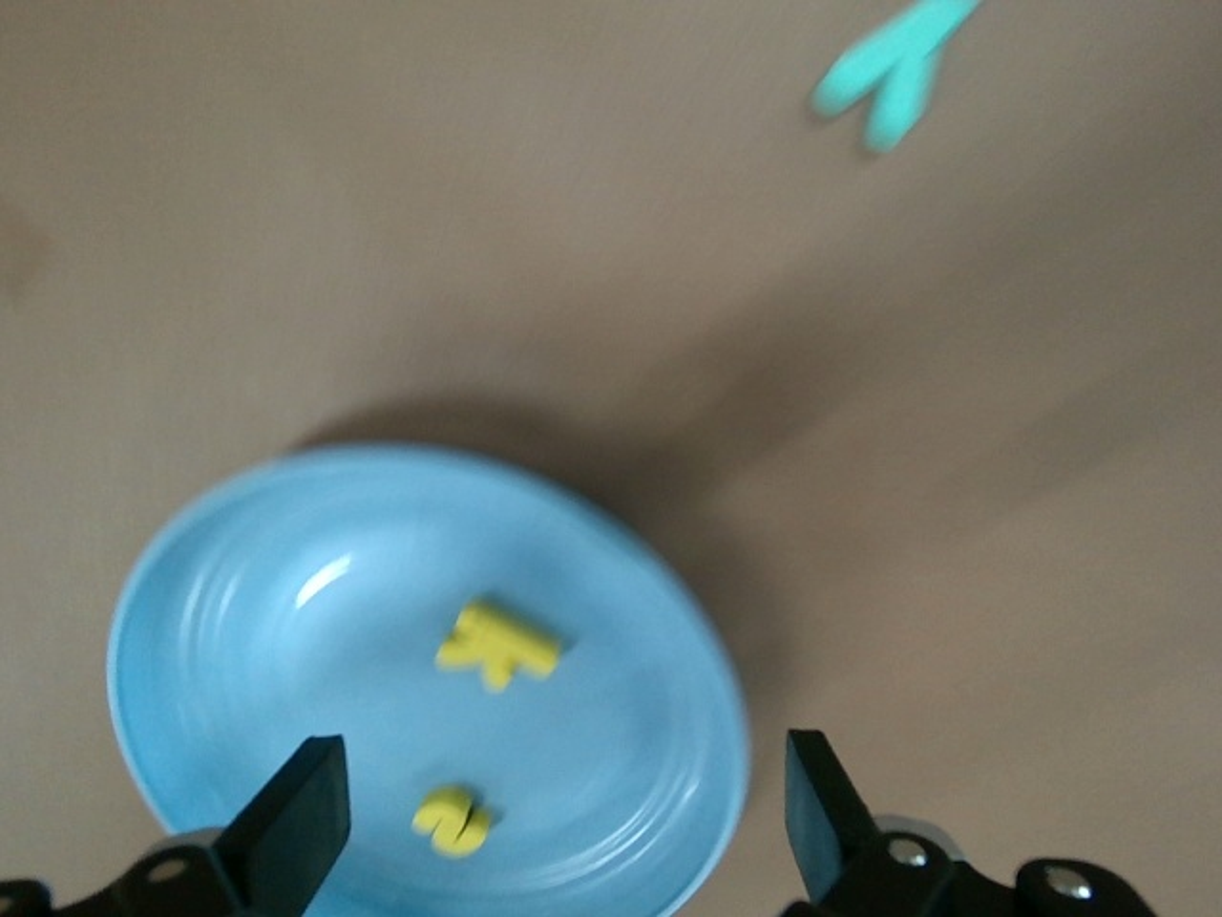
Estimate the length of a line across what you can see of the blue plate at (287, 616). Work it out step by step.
Actual span ≈ 18.9 cm
Edge pixels: (109, 682), (734, 682)
Span in pixels = 734 − 109 = 625 px
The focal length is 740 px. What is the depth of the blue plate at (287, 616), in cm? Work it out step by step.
Depth = focal length × actual span ÷ span in pixels = 740 × 18.9 ÷ 625 = 22.4 cm
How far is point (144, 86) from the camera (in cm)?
18.7
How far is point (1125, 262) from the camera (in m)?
0.183
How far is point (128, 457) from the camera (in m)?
0.225
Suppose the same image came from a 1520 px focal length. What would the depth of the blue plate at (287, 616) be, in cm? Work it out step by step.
Depth = focal length × actual span ÷ span in pixels = 1520 × 18.9 ÷ 625 = 46.0 cm
